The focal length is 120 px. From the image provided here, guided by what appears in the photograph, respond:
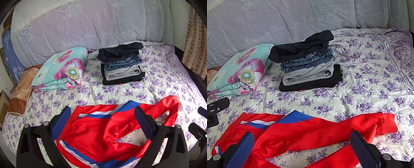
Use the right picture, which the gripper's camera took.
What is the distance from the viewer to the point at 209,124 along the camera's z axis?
0.108 m

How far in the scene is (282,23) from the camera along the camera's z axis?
2.416 ft

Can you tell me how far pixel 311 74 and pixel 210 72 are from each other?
89.4cm

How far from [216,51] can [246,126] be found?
0.872 meters

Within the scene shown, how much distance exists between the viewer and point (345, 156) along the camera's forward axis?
0.738 ft

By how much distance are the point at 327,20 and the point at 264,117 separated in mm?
650

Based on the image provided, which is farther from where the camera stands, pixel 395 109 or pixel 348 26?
pixel 348 26

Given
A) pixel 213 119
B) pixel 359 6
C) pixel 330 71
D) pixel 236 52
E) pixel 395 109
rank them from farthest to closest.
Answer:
pixel 236 52 → pixel 359 6 → pixel 330 71 → pixel 395 109 → pixel 213 119

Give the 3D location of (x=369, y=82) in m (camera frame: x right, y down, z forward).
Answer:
(0.264, -0.012, 0.492)

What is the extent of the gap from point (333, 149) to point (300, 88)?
302mm

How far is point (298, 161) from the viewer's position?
0.284m

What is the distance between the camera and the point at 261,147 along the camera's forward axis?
12.36 inches

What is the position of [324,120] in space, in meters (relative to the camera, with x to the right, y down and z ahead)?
(0.045, 0.116, 0.374)

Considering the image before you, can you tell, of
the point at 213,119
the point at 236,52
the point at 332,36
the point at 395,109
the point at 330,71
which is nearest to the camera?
the point at 213,119

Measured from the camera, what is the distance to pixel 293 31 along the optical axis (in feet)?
2.544

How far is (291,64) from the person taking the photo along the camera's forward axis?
51.2 cm

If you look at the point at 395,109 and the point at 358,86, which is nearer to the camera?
the point at 395,109

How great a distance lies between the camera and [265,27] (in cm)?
74.5

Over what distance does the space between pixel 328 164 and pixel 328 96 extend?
277 millimetres

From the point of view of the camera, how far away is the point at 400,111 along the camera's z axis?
34.2 cm

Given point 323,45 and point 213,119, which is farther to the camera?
point 323,45

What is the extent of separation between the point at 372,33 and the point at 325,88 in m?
0.522

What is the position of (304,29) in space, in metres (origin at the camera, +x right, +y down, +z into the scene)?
(-0.033, -0.368, 0.747)
